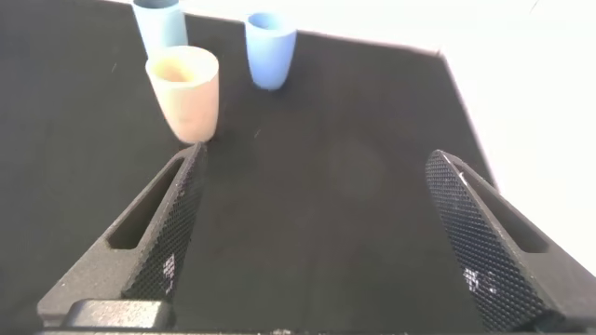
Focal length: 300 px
How much more distant from the viewpoint is point column 364, row 83 than the spot at column 160, row 21?
=> 115 millimetres
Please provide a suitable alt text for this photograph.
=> Two gripper fingers are open above a dark tabletop, with three pastel cups standing towards the upper left.
Depth comparison between the cream cup at column 186, row 91 and the blue cup at column 270, row 48: which is farther?
=> the blue cup
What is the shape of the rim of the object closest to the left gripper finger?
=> Round
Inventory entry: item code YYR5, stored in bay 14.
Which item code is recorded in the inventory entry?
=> YYR5
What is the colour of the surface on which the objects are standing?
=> The surface is a very dark grey, close to black.
